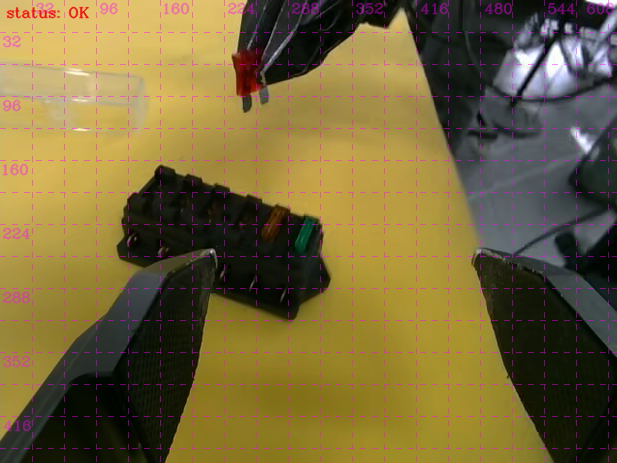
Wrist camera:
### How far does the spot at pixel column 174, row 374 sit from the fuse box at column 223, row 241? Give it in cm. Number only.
9.7

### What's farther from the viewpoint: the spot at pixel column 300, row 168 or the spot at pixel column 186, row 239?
spot at pixel column 300, row 168

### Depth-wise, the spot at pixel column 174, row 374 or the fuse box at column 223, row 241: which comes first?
spot at pixel column 174, row 374

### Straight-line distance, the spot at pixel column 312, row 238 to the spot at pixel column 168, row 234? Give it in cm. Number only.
6.6

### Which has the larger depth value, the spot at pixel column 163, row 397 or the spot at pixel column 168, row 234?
spot at pixel column 168, row 234

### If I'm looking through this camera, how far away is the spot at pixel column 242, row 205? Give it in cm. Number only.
17.9

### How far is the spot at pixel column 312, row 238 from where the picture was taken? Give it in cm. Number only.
17.5

